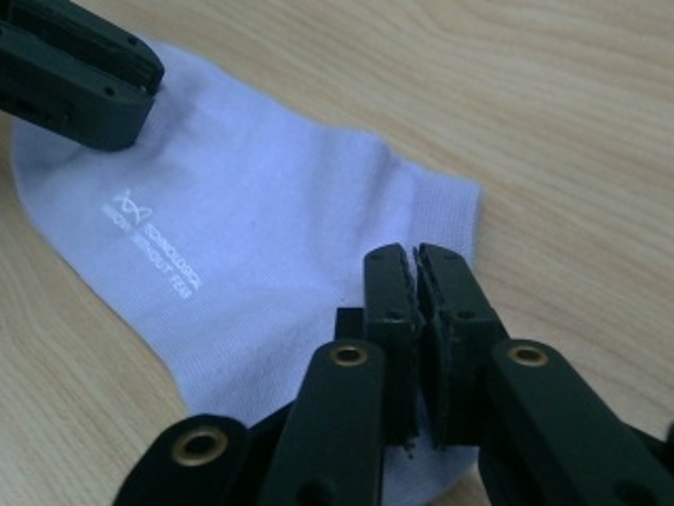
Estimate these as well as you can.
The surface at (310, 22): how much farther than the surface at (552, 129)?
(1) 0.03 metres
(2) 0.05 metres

2

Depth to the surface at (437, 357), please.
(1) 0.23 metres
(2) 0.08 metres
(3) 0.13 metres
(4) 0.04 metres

2

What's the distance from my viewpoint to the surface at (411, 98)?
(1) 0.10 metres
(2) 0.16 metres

2

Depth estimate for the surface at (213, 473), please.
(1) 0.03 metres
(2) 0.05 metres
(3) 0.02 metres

2

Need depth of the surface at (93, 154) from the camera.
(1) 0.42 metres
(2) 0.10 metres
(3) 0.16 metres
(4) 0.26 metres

3

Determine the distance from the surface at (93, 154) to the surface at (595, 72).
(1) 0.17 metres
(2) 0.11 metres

1

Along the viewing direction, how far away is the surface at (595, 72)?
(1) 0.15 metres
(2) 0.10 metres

1

